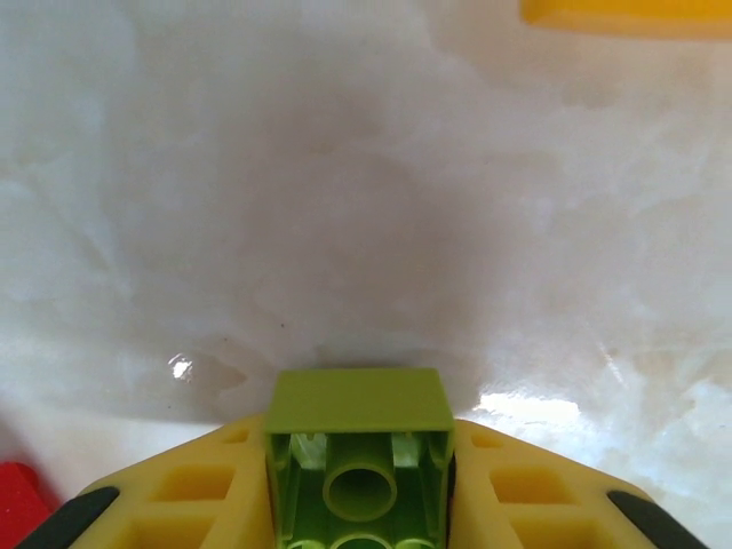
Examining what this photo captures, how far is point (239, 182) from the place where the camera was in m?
0.085

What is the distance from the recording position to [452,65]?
0.079 meters

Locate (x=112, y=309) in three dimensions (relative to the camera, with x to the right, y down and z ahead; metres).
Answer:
(-0.051, 0.006, 0.092)

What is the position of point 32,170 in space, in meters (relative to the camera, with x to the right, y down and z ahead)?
(-0.061, -0.020, 0.083)

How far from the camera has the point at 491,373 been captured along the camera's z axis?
0.325 feet

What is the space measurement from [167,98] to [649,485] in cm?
13.8

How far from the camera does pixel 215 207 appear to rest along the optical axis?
0.282 feet

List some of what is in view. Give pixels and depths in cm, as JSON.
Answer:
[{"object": "pale marbled tabletop", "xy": [343, 172], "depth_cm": 8.5}, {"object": "light green studded plastic brick", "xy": [358, 399], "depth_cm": 8.1}]

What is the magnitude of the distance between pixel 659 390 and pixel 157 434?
0.115 meters

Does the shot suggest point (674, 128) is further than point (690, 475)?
No

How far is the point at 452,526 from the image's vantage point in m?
0.062

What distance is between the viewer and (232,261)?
0.089m

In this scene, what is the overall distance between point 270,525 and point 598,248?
0.257 feet

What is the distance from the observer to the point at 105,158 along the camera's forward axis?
0.083 meters

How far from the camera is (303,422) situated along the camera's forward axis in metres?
0.076

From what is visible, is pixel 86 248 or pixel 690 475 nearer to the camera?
pixel 86 248

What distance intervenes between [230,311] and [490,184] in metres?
0.058
